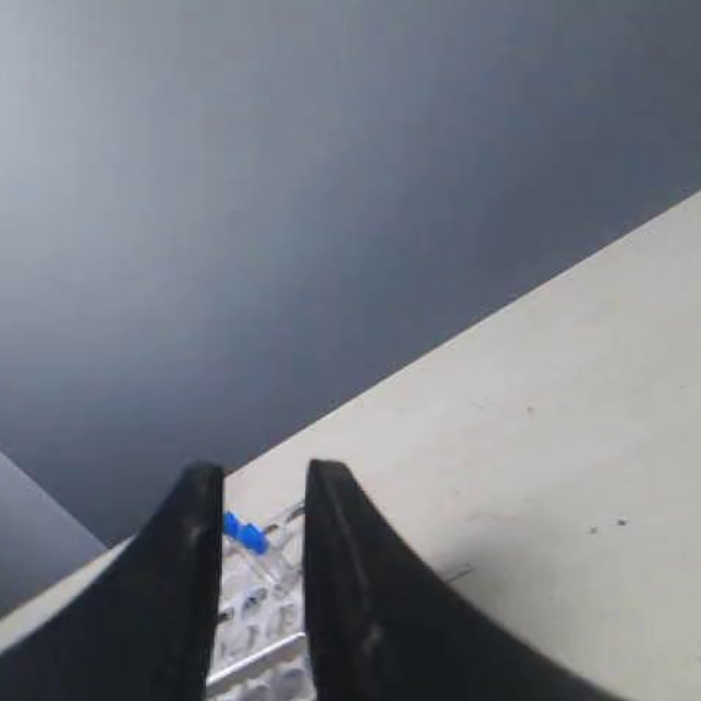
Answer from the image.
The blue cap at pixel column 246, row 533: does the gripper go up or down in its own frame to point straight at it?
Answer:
down
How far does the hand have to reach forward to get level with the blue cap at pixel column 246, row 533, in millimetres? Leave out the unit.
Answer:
257
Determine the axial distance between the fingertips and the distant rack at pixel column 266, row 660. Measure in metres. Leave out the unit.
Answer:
0.180
